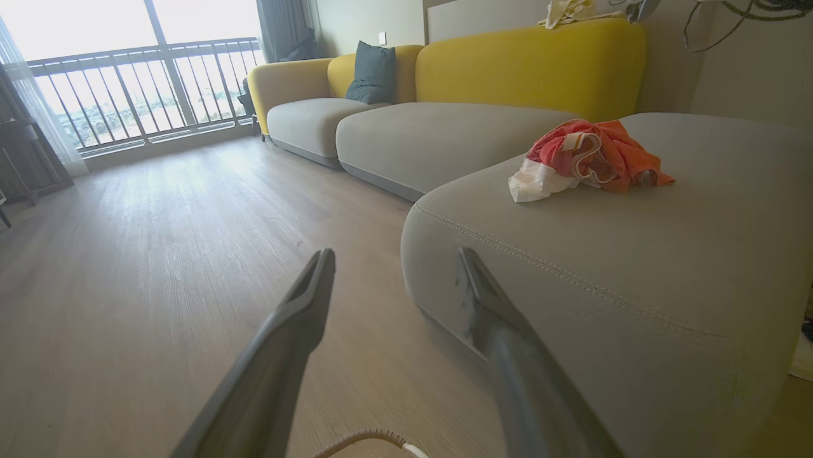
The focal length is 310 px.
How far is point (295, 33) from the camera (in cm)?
310.7
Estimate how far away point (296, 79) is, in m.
2.521
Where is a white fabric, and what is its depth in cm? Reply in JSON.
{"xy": [68, 153], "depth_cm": 236.5}
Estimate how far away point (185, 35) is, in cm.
275.2
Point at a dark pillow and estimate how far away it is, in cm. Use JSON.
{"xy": [371, 90], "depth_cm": 191.7}
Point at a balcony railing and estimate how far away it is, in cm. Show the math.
Position in the image: (134, 96)
Edge pixels: (143, 47), (155, 140)
Span in pixels = sqrt((155 - 143)^2 + (140 - 47)^2) = 94 px
True span ≈ 81.1 cm
Depth = focal length * true span / span in pixels = 310 * 81.1 / 94 = 267.5 cm
